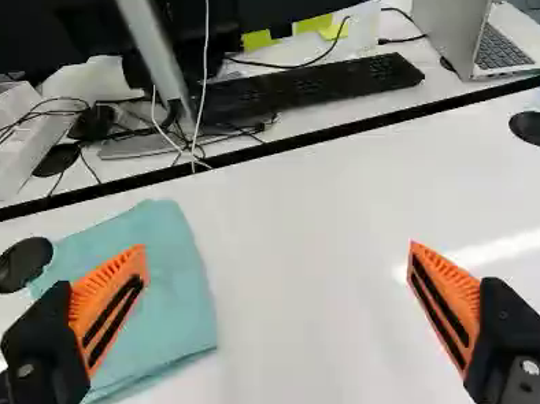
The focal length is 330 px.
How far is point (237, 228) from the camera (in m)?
0.458
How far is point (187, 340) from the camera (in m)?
0.353
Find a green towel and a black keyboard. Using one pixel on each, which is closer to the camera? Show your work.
Green towel: pixel (170, 327), depth ≈ 36.3 cm
Black keyboard: pixel (265, 95), depth ≈ 61.9 cm
Comparison: 36.3 < 61.9
Answer: green towel
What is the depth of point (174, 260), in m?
0.421
